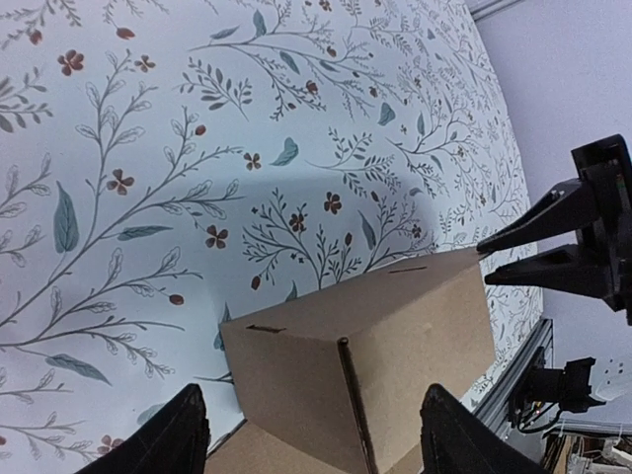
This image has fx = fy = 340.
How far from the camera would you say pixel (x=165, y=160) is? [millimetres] Approximately 172 mm.
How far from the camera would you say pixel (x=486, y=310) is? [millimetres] Approximately 166 mm.
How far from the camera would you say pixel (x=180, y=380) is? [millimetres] Approximately 160 mm.
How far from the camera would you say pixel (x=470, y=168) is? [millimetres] Approximately 406 mm.
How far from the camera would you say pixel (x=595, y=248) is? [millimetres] Approximately 146 mm.
